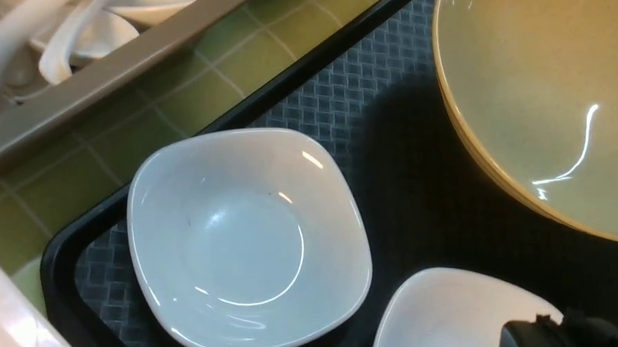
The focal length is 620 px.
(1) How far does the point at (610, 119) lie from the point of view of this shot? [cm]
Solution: 44.8 cm.
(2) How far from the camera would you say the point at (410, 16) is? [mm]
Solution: 475 mm.
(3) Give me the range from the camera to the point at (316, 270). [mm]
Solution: 356 mm.
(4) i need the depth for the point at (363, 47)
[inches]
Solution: 17.8 in.
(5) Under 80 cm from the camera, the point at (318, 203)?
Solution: Yes.
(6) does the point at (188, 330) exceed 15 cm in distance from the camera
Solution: Yes.
